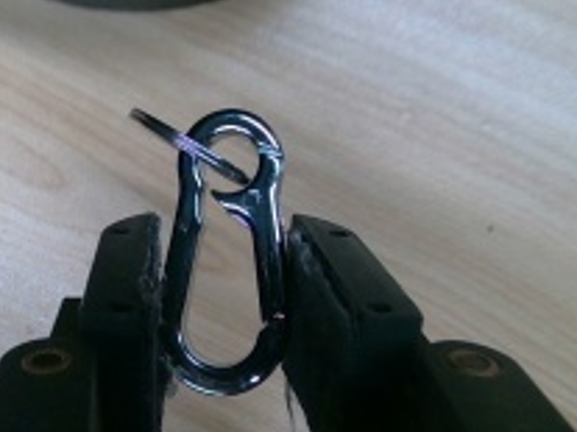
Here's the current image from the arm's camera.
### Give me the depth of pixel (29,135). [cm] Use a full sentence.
The camera sees pixel (29,135) at a depth of 15.1 cm.

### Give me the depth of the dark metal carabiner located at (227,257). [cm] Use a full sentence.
The camera sees the dark metal carabiner located at (227,257) at a depth of 16.0 cm.

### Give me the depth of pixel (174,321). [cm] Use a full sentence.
The camera sees pixel (174,321) at a depth of 9.4 cm.

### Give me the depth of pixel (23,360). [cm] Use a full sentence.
The camera sees pixel (23,360) at a depth of 6.7 cm.

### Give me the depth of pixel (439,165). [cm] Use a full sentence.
The camera sees pixel (439,165) at a depth of 16.5 cm.

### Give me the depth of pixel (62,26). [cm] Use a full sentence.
The camera sees pixel (62,26) at a depth of 15.1 cm.

